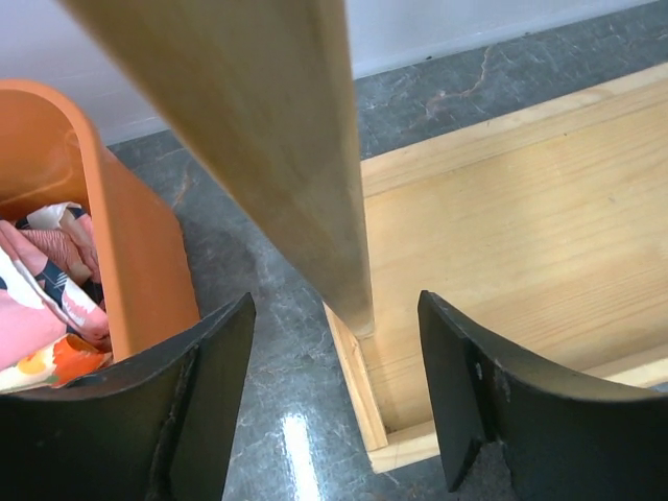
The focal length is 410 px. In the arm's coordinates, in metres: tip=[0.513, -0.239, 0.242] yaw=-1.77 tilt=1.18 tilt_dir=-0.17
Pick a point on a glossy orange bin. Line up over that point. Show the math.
Glossy orange bin: at (54, 159)
Where the gripper would land: (357, 342)
Error right in the picture ≈ -0.241 m
Error up in the picture ≈ 0.144 m
Picture right, in the arm's axes = (cos(yaw), sin(yaw)) = (cos(-1.77), sin(-1.77)) = (-0.198, -0.980)
Picture up, in the arm's axes = (-sin(yaw), cos(yaw)) = (0.980, -0.198)
Move = error right * picture right + error up * picture up = -0.241 * (-0.198, -0.980) + 0.144 * (0.980, -0.198) = (0.189, 0.208) m
New position = tip + move = (0.513, -0.239) + (0.189, 0.208) = (0.702, -0.031) m
Length of the move = sqrt(0.189^2 + 0.208^2) = 0.281 m
Lined up before the move (within 0.02 m)? 0.281 >= 0.02, so no
